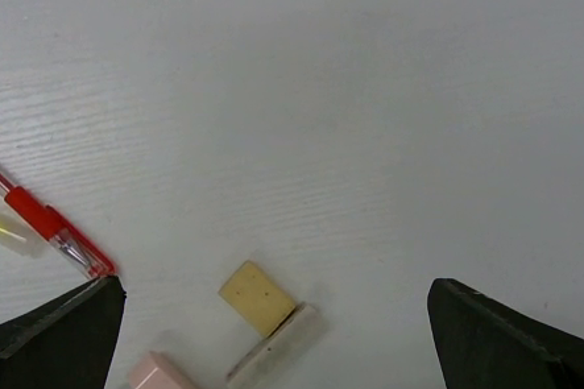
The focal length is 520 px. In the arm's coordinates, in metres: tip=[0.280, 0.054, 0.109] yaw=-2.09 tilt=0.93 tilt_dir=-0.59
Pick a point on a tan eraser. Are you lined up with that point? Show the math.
Tan eraser: pixel (255, 293)
Spot straight below the gripper: (256, 275)
Offset right in the image ≈ -0.001 m
Offset up in the image ≈ -0.009 m
Image right, in the arm's axes = (cos(yaw), sin(yaw)) = (cos(-2.09), sin(-2.09)) = (-0.496, -0.868)
Image up, in the arm's axes = (-sin(yaw), cos(yaw)) = (0.868, -0.496)
Move = offset right × image right + offset up × image up = -0.001 × (-0.496, -0.868) + (-0.009) × (0.868, -0.496) = (-0.007, 0.005) m
Target = tip + move = (0.280, 0.054) + (-0.007, 0.005) = (0.273, 0.059) m
Distance to move = √((-0.007)² + 0.005²) = 0.009 m
Lined up (within 0.02 m)? 0.009 < 0.02, so yes
